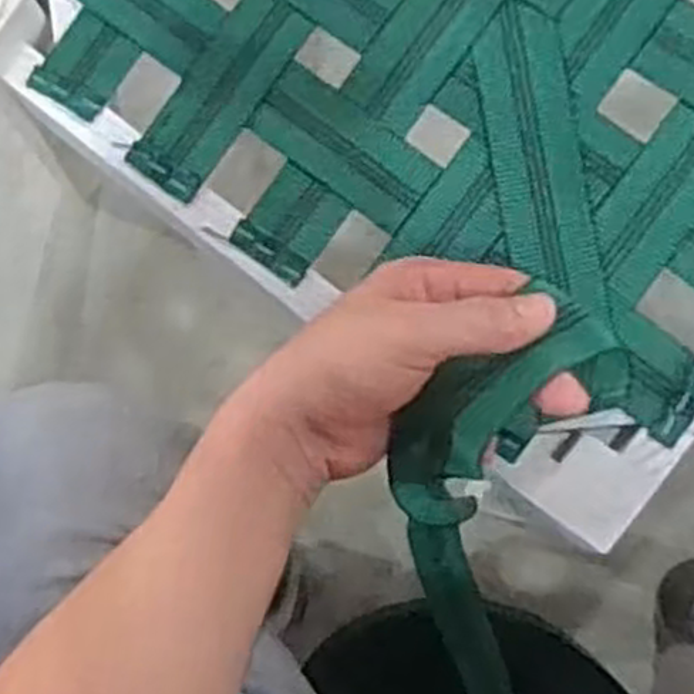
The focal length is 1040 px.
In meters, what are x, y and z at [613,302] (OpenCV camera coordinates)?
(0.135, -0.020, 0.573)

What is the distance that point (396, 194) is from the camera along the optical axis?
0.583 meters

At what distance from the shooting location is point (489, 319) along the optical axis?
1.522 ft

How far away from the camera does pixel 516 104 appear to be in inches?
23.24

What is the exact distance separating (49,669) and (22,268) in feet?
2.274

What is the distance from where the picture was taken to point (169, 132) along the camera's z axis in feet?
1.922

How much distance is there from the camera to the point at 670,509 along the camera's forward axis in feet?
3.178

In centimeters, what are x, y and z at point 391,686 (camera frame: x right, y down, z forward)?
(4.0, 30.2, 91.2)

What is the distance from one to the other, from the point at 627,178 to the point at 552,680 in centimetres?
51.2

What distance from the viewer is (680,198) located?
0.580m

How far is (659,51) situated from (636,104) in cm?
3.0

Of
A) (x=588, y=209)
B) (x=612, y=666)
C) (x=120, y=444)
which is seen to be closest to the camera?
(x=120, y=444)

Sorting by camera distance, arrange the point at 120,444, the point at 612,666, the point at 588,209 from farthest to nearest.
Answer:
the point at 612,666
the point at 588,209
the point at 120,444

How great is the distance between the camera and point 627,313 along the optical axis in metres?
0.572

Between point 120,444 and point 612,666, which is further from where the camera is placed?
point 612,666

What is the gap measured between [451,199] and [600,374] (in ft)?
0.395

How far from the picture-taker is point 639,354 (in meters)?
0.562

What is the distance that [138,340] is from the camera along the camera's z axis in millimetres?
996

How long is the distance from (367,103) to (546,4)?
0.339 feet

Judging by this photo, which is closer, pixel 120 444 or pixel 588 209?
pixel 120 444

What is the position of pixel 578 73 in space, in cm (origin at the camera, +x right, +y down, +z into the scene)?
(11.6, -14.0, 59.1)
